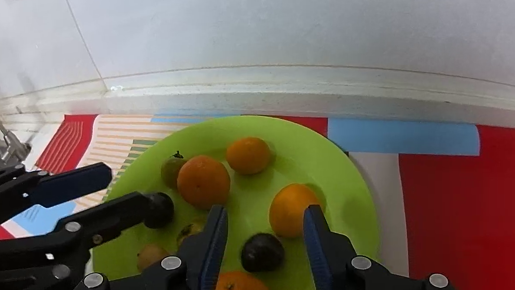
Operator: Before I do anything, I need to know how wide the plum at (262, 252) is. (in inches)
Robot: I'd estimate 1.1 in.
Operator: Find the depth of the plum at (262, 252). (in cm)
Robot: Somewhere near 15.5 cm.
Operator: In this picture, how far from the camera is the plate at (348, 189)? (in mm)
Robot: It's 185 mm away.
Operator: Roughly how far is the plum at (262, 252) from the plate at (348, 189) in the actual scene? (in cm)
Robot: It comes to 7.7 cm.
